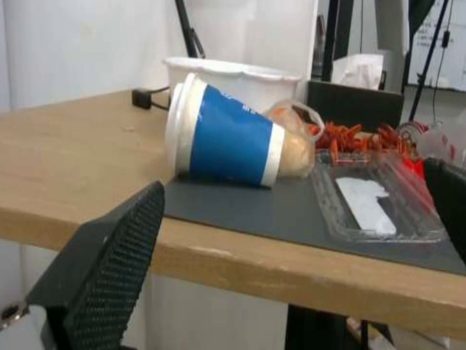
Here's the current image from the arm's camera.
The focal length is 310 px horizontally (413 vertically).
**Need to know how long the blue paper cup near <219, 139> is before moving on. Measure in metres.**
At full length, the blue paper cup near <219, 139> measures close to 0.122 metres.

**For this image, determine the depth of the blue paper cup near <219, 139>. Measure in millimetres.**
The z-distance from the camera to the blue paper cup near <219, 139> is 326 millimetres.

